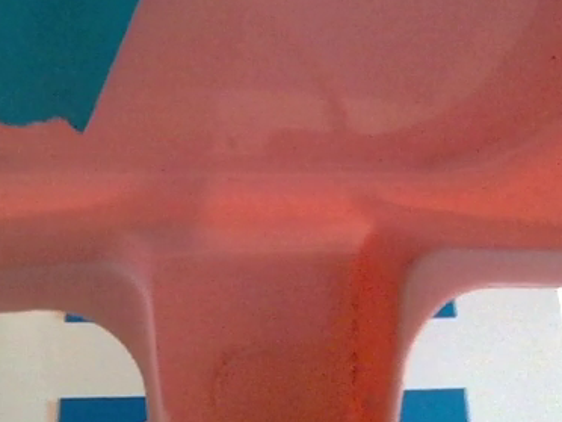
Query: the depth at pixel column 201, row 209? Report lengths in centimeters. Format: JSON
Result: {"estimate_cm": 7.2}
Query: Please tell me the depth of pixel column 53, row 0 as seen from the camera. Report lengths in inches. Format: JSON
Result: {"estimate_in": 3.2}
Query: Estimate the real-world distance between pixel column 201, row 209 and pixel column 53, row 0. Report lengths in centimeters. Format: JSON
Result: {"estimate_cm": 3.7}
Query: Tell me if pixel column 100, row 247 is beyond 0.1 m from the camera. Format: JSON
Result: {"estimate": false}
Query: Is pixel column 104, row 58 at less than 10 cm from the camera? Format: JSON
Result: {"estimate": true}
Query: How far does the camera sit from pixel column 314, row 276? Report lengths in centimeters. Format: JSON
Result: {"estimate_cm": 6.4}
